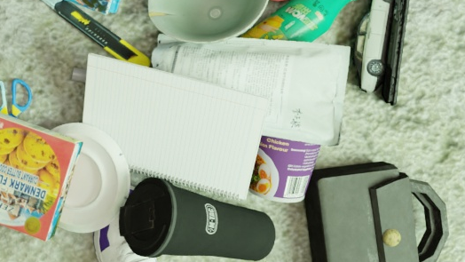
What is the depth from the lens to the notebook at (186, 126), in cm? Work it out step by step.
Edge pixels: (82, 105), (256, 152)
Actual span parallel to the image plane ≈ 24.6 cm
Apparent span = sqrt((256 - 82)^2 + (152 - 105)^2) = 180 px
Focal length ≈ 810 px
Depth = focal length * actual span / apparent span = 810 * 24.6 / 180 = 110.7 cm
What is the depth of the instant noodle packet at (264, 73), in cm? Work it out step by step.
Edge pixels: (150, 61), (346, 81)
Actual span parallel to the image plane ≈ 27.2 cm
Apparent span = sqrt((346 - 150)^2 + (81 - 61)^2) = 197 px
Depth = focal length * actual span / apparent span = 810 * 27.2 / 197 = 111.8 cm
